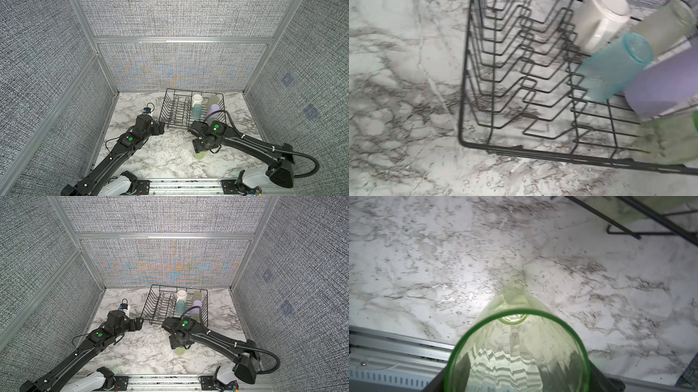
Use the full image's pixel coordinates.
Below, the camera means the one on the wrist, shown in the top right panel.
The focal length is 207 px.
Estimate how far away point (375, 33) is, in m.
0.328
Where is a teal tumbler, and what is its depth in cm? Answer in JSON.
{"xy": [612, 67], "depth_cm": 32.5}
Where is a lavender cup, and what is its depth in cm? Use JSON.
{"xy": [676, 79], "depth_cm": 33.5}
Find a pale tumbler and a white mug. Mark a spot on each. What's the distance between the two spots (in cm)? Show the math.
Pale tumbler: at (664, 28), depth ≈ 37.2 cm
White mug: at (600, 18), depth ≈ 35.7 cm
Difference in the image plane ≈ 12.3 cm
Depth difference = 37.2 - 35.7 = 1.5 cm
Straight-line distance = √(difference in the image plane² + depth difference²) = √(12.3² + 1.5²) = 12.4 cm
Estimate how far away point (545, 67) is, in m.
0.411
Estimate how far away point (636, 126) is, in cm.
42.8
